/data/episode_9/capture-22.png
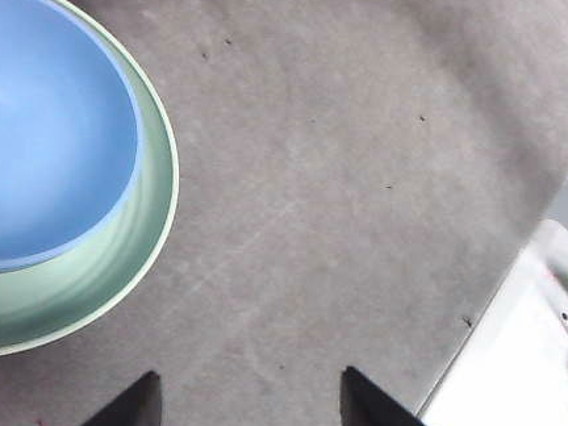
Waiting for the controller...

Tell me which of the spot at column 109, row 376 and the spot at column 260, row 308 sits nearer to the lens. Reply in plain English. The spot at column 109, row 376 is closer to the camera.
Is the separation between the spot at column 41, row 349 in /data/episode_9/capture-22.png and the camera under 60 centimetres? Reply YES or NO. YES
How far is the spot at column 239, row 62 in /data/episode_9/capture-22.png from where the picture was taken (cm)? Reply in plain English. 40.5 centimetres, roughly.
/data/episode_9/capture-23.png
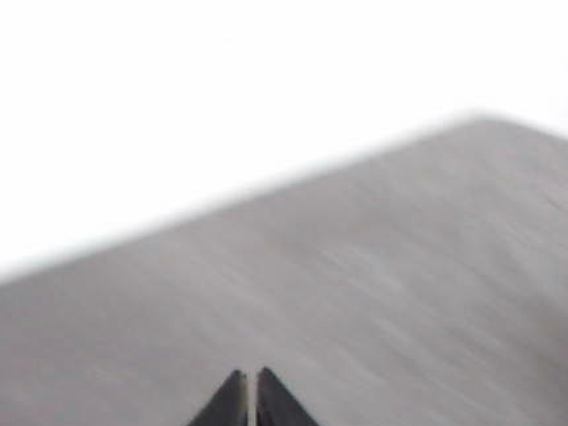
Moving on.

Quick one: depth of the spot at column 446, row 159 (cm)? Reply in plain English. I'd say 100.5 centimetres.
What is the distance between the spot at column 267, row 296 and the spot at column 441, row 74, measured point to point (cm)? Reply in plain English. I get 56.2 centimetres.
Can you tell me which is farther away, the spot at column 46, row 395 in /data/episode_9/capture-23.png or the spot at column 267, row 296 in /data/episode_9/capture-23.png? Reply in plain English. The spot at column 267, row 296 in /data/episode_9/capture-23.png, it's more distant.
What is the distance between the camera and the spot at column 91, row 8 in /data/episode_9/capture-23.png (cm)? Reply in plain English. Somewhere near 62.7 centimetres.
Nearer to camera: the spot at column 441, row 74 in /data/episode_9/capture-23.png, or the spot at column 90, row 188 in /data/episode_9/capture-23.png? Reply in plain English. The spot at column 90, row 188 in /data/episode_9/capture-23.png.
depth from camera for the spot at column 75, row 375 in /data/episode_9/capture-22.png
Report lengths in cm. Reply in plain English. It's roughly 27.4 centimetres from the lens.
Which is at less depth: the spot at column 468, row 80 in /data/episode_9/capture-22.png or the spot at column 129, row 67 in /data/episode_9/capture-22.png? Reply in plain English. That would be the spot at column 129, row 67 in /data/episode_9/capture-22.png.
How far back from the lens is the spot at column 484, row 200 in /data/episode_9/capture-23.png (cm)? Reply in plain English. Close to 88.1 centimetres.
